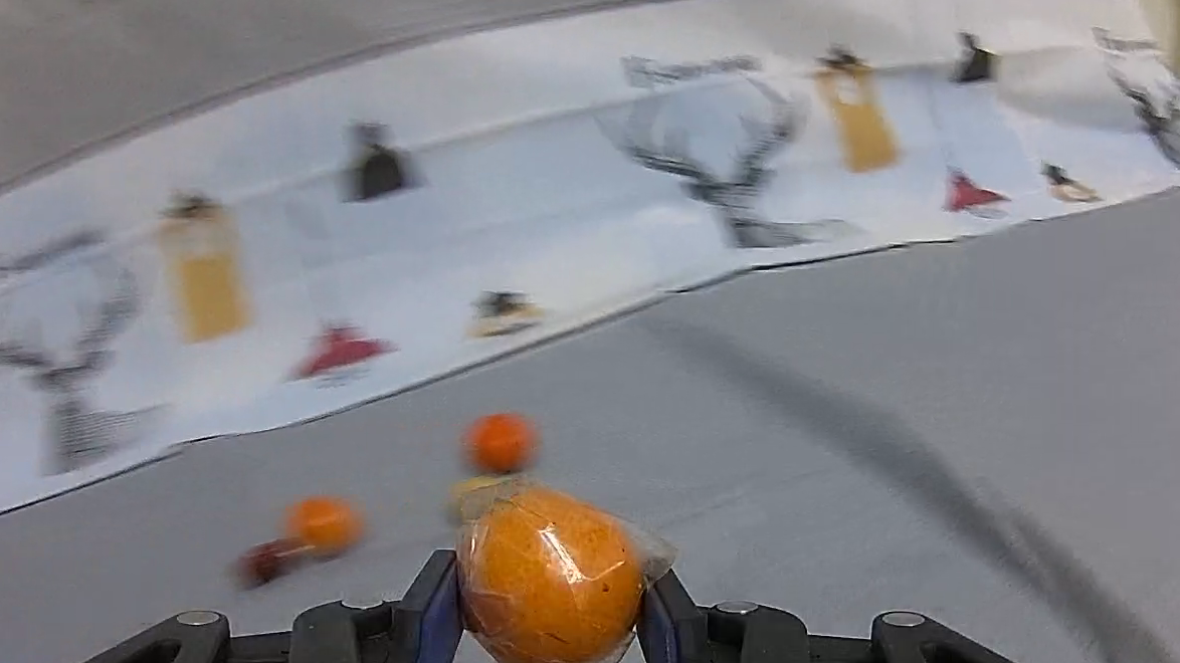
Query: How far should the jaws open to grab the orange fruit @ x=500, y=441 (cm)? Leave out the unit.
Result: 4.4
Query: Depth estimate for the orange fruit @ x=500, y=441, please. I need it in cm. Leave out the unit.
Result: 44.7
